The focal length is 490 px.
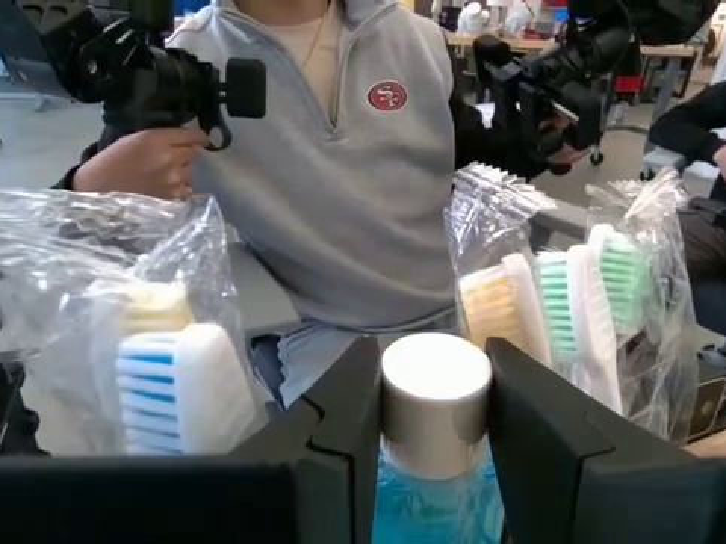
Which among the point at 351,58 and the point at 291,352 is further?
the point at 291,352

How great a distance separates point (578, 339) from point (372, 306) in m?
0.62

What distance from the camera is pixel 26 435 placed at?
1.187 ft

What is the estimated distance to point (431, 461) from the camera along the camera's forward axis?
0.294 feet

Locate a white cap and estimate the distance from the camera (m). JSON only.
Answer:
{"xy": [434, 384], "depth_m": 0.088}

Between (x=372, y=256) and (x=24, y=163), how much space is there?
333.4cm

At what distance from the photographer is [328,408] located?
0.07 meters

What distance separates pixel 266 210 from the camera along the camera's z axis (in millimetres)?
680

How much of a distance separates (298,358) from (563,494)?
68.4cm

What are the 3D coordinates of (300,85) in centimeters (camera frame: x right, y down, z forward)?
(-7.9, -23.6, 62.6)

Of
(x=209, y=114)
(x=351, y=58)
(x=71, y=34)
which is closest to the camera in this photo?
(x=71, y=34)

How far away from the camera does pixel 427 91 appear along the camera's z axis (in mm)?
665

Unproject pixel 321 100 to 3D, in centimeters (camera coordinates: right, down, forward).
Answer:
(-5.3, -22.3, 64.2)

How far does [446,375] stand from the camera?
90 millimetres

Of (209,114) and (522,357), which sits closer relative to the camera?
(522,357)

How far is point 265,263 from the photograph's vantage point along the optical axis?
730mm

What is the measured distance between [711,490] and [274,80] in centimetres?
66.0

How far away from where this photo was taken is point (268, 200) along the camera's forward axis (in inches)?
26.65
